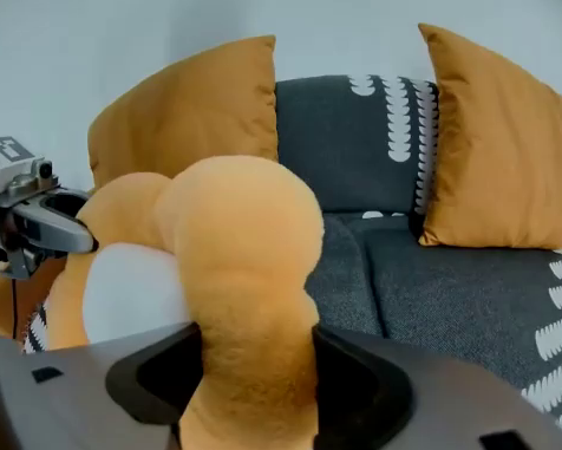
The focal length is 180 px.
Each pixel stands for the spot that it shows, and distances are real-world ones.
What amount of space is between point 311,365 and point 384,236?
29.4 cm

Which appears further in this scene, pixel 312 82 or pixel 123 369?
pixel 312 82

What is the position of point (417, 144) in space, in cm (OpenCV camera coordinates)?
(28.2, -16.9, 31.3)

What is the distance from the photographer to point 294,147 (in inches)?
14.49

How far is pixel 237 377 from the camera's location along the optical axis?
6.6 centimetres

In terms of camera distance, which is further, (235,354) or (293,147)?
(293,147)

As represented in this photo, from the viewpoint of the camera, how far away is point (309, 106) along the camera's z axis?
1.098 ft

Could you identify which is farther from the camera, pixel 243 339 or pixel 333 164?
pixel 333 164

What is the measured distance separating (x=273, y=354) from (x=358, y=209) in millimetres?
374

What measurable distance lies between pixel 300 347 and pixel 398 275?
0.23 metres

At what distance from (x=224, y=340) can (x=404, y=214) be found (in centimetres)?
42.2

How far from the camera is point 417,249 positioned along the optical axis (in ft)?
0.89

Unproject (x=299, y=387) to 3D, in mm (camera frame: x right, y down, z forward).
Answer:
(11, 78, 66)

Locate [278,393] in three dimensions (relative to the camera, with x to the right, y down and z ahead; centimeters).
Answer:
(0.1, 8.1, 6.4)

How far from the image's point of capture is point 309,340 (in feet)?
0.25

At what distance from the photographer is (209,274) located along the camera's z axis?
8.0cm

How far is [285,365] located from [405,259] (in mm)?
272

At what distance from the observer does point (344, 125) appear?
33.5 centimetres

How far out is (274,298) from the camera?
7.8 centimetres

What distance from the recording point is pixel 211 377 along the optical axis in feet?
0.23

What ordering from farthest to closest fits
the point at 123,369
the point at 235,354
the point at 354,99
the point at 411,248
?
the point at 354,99, the point at 411,248, the point at 235,354, the point at 123,369

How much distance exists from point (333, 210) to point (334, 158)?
0.11 meters

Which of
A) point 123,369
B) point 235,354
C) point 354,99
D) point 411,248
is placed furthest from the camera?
point 354,99
